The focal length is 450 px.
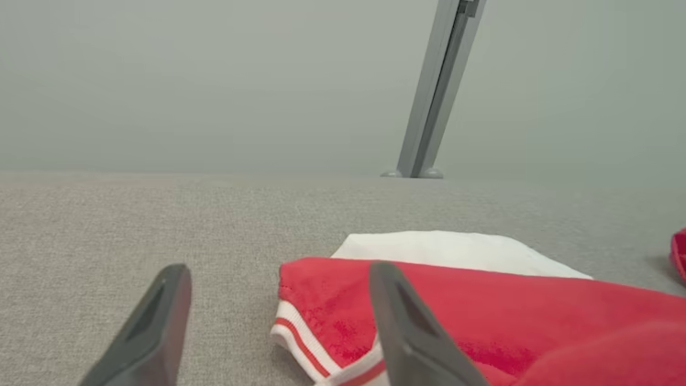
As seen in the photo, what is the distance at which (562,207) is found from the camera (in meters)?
0.40

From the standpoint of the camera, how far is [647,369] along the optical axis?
0.572ft

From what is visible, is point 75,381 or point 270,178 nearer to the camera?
point 75,381

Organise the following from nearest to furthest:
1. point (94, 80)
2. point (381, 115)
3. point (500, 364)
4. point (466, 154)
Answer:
point (500, 364)
point (94, 80)
point (381, 115)
point (466, 154)

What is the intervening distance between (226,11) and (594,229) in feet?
1.56

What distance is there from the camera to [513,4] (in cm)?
66.7

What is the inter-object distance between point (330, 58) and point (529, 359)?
51.7cm

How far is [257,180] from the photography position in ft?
1.24

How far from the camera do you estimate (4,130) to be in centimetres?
57.7

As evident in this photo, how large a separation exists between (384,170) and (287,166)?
15.8 cm

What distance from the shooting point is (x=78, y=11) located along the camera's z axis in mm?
537

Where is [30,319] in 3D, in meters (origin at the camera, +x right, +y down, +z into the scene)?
(-0.152, 0.061, 0.198)

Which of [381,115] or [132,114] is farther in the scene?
[381,115]

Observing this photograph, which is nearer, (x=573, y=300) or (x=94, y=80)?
(x=573, y=300)

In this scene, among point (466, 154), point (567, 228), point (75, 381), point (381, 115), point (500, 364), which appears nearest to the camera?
point (75, 381)

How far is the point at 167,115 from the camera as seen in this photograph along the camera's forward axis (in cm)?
62.3

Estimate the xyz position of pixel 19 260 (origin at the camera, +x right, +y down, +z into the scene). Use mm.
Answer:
(-185, 38, 235)

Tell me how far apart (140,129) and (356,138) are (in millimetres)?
316

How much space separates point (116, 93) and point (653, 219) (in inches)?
24.34

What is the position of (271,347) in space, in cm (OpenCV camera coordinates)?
(-3.4, 7.3, 20.6)

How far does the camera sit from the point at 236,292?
0.24 metres

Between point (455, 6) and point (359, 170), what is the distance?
26.0 centimetres

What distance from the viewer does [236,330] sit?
212 millimetres
